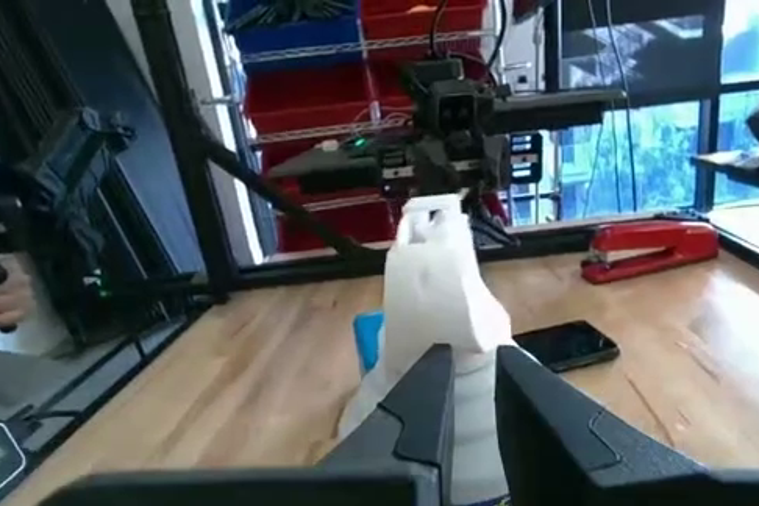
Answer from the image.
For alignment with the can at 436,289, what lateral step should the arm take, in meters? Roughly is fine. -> left: 0.01
